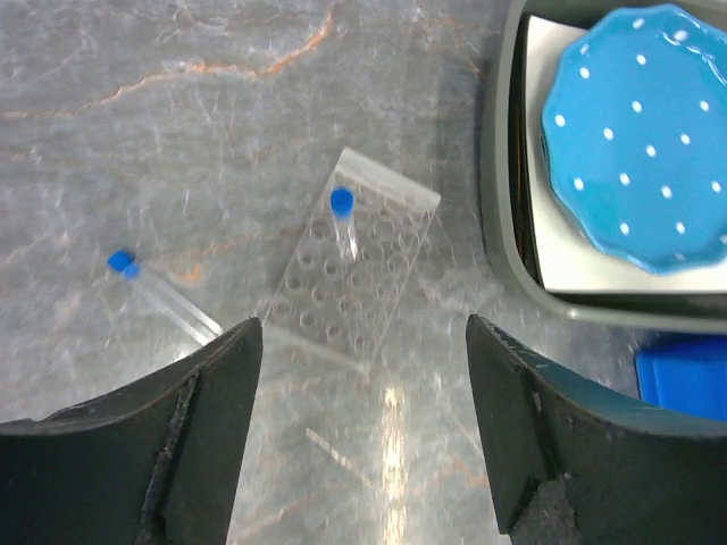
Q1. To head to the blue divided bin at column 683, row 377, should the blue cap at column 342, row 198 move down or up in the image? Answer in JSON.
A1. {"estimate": "down"}

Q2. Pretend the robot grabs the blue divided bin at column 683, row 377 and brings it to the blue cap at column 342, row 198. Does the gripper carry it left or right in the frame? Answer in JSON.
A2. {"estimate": "left"}

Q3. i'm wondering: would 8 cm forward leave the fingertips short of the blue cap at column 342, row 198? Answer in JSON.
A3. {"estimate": true}

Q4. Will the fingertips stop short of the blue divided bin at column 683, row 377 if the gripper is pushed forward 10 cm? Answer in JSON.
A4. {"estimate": false}

